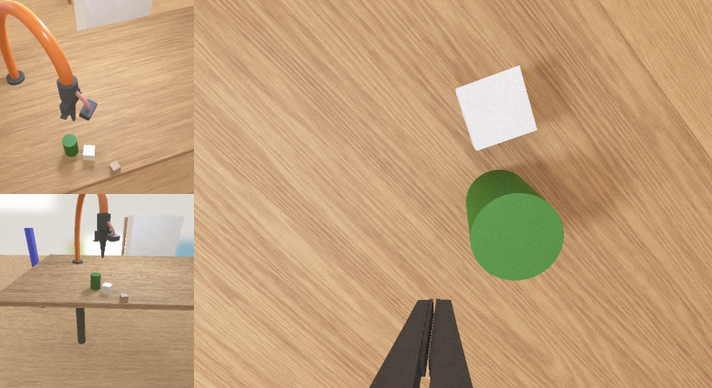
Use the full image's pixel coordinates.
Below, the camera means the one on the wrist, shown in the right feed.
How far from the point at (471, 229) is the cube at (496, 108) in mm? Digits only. 82
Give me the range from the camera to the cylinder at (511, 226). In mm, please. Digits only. 182
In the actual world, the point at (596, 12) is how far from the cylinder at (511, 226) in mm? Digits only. 177
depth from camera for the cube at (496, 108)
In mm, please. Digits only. 204
